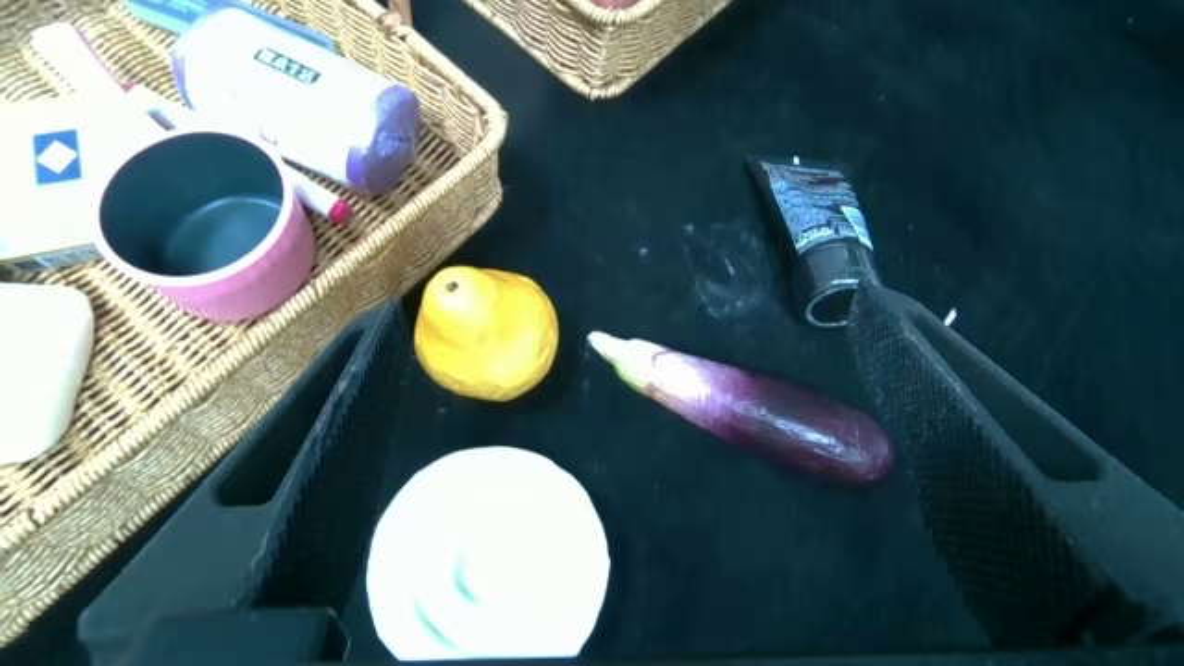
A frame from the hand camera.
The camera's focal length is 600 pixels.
The black squeeze tube near (820, 230) lies at roughly 35.4 cm from the camera.
Along its longest axis, the eggplant near (816, 435) measures 17.3 cm.
To fit around the eggplant near (816, 435), the fingers should spread 3.7 cm.
